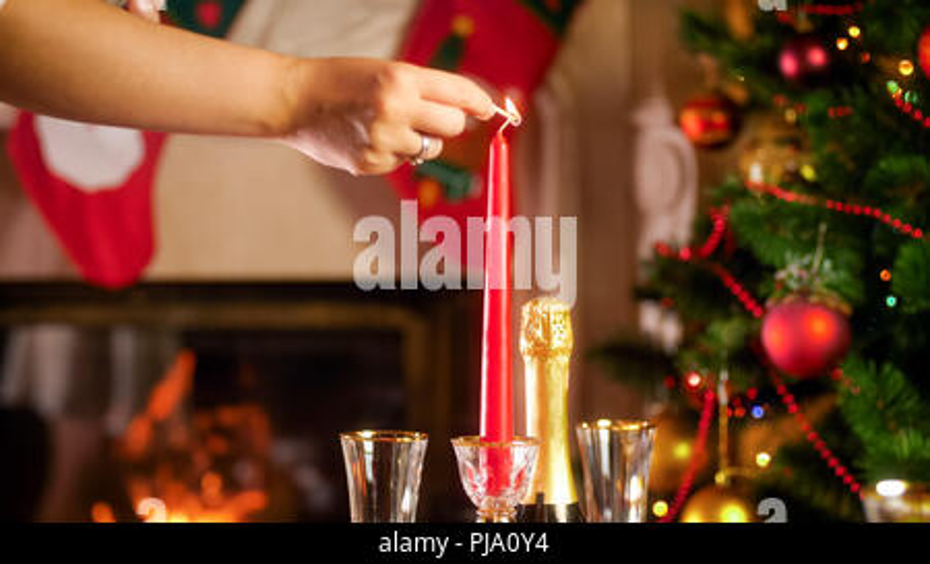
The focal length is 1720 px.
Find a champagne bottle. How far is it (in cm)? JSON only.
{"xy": [548, 410], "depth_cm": 114.9}
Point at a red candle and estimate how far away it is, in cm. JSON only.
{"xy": [499, 304], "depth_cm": 107.8}
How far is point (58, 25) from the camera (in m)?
1.133
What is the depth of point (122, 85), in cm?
114.0
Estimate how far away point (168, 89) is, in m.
1.142
